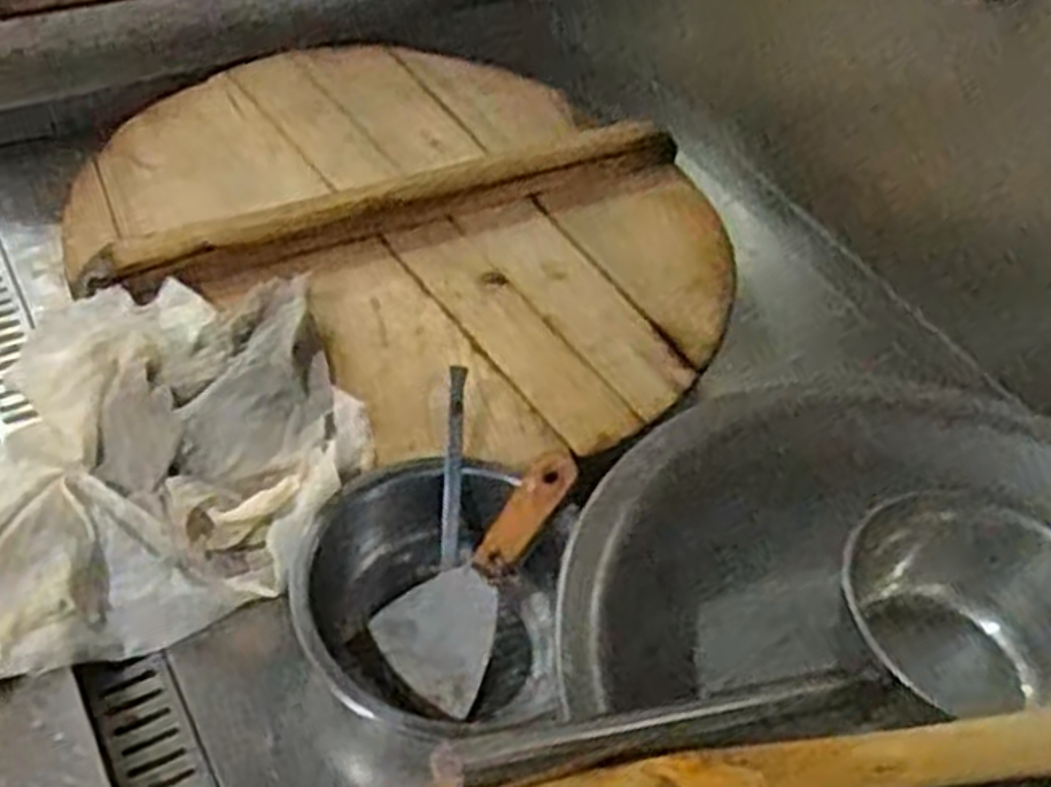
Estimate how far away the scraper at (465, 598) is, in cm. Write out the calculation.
Opposite edges: (559, 453), (443, 716)
Actual size ≈ 19.2 cm
Size in the image = √((559 − 443)² + (716 − 453)²) = 287 px
Focal length ≈ 1110 px
Distance = focal length × actual size ÷ size in the image = 1110 × 19.2 ÷ 287 = 74.3 cm
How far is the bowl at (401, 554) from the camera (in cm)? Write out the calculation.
Opposite edges: (287, 594), (554, 594)
Actual size ≈ 17.9 cm
Size in the image = 554 − 287 = 267 px
Distance = focal length × actual size ÷ size in the image = 1110 × 17.9 ÷ 267 = 74.4 cm
